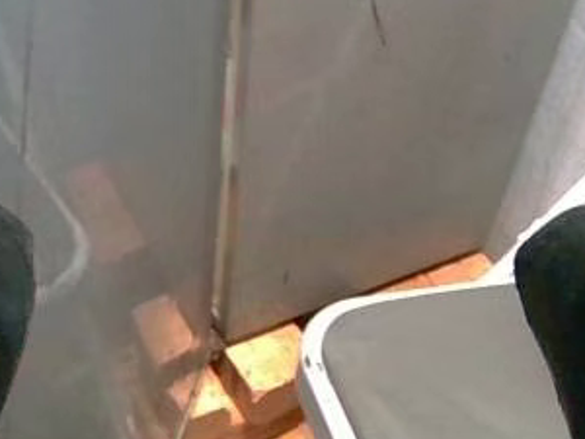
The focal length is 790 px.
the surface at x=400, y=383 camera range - 0.607 meters
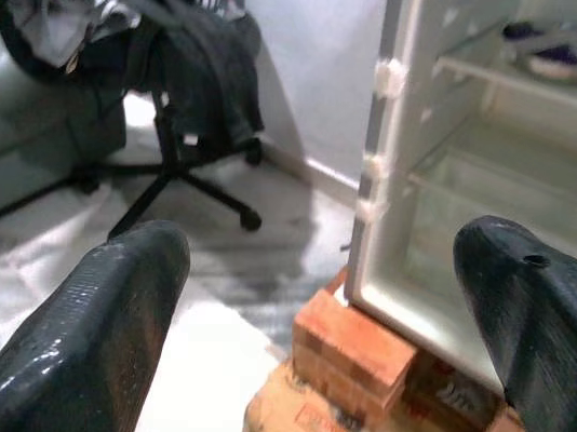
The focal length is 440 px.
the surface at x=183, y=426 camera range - 0.822 meters
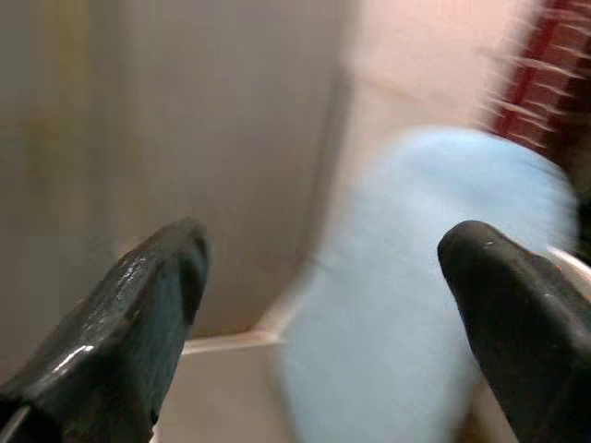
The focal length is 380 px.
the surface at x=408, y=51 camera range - 0.600 meters
